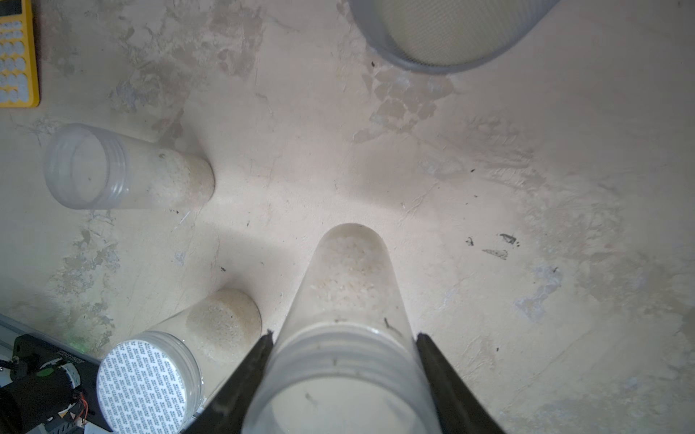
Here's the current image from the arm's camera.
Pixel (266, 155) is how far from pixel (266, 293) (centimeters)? 15.9 cm
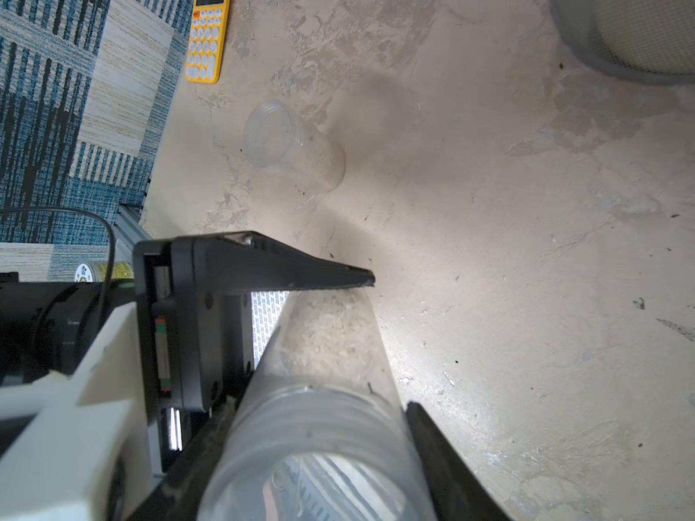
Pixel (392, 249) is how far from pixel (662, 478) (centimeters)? 28.8 cm
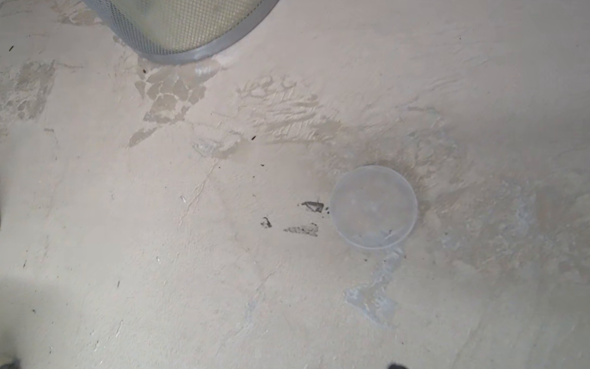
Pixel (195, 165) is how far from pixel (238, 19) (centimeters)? 13.2 cm
